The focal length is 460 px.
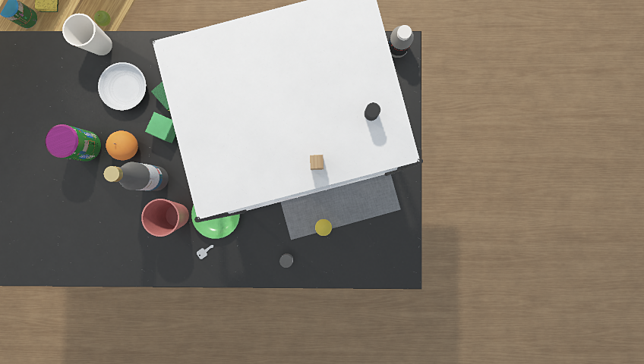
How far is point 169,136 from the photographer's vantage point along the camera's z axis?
109.2cm

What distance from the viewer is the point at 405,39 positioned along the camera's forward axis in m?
1.021

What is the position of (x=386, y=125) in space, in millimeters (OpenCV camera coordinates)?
(100, -87, 708)

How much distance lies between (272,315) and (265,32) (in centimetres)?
145.1

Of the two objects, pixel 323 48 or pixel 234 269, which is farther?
pixel 234 269

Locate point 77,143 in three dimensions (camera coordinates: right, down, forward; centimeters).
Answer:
(-54.0, -8.5, 101.8)

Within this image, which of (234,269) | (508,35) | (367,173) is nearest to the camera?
(367,173)

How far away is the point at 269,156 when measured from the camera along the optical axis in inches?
27.89

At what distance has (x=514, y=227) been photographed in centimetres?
192.6

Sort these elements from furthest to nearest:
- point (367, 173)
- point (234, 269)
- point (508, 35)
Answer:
point (508, 35), point (234, 269), point (367, 173)

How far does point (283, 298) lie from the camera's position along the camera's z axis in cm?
192.9

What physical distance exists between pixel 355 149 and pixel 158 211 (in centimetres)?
57.6

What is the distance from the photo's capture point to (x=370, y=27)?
0.713 m

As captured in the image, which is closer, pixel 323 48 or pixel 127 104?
pixel 323 48

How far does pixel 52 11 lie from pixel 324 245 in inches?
53.56

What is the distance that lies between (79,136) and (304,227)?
546 mm

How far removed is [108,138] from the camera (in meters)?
1.070

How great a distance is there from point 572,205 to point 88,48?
1848mm

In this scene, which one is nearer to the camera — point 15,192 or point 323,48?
point 323,48

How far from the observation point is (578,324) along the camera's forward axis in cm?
191.0

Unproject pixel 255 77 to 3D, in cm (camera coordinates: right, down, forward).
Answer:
(-10.3, -16.1, 71.3)

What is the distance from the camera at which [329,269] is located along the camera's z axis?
1.109 meters

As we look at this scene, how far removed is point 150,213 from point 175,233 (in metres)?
0.100
